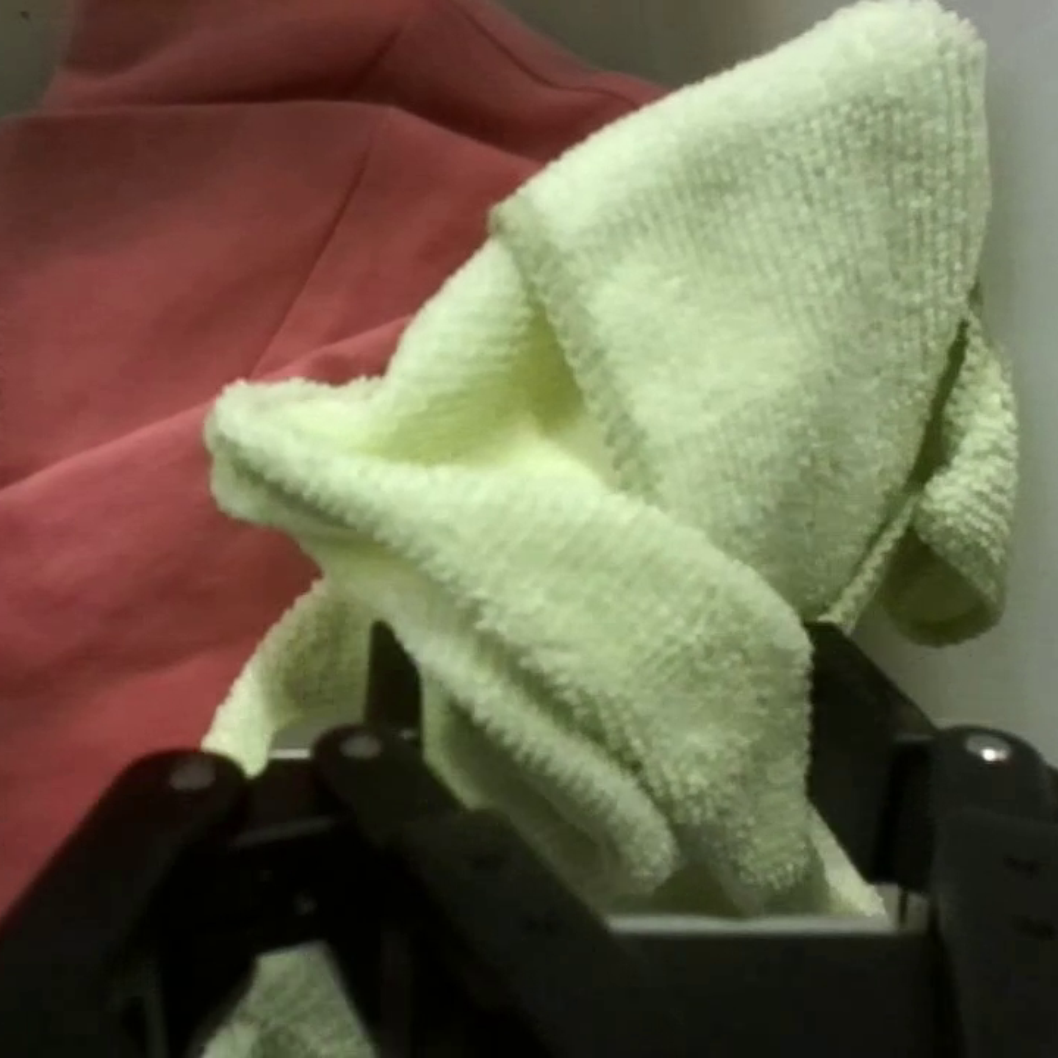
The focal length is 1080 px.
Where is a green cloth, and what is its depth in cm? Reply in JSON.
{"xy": [675, 445], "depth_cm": 14.0}
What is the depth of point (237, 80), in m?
0.183
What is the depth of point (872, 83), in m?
0.140
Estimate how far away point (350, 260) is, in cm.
19.1
